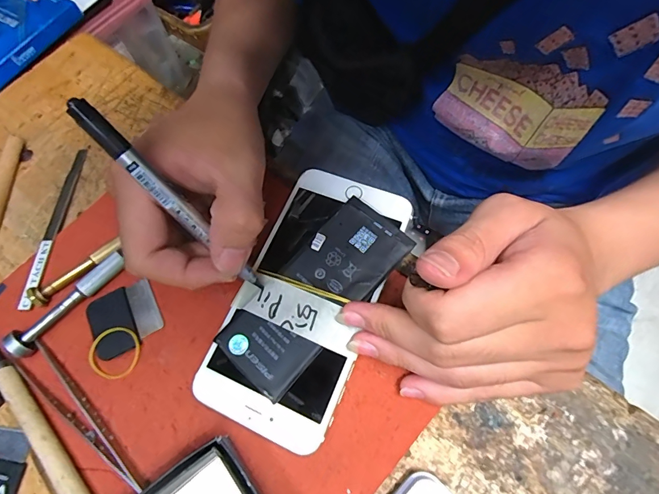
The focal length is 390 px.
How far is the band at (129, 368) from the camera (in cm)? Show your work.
Edge pixels: (88, 353), (140, 353)
Real size across the view ≈ 3.1 cm
Apparent size = 140 − 88 = 52 px
Depth = focal length × real size ÷ apparent size = 390 × 3.1 ÷ 52 = 23.2 cm
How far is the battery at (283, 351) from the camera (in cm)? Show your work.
Edge pixels: (379, 213), (239, 373)
Real size across the view ≈ 12.0 cm
Apparent size = √((379 − 239)² + (373 − 213)²) = 213 px
Depth = focal length × real size ÷ apparent size = 390 × 12.0 ÷ 213 = 22.0 cm
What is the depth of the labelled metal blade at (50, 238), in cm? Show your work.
Edge pixels: (83, 148), (22, 310)
Real size across the view ≈ 12.3 cm
Apparent size = √((83 − 22)² + (310 − 148)²) = 173 px
Depth = focal length × real size ÷ apparent size = 390 × 12.3 ÷ 173 = 27.7 cm
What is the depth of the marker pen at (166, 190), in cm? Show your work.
Edge pixels: (69, 99), (256, 286)
Real size across the view ≈ 12.9 cm
Apparent size = √((256 − 69)² + (286 − 99)²) = 264 px
Depth = focal length × real size ÷ apparent size = 390 × 12.9 ÷ 264 = 19.1 cm
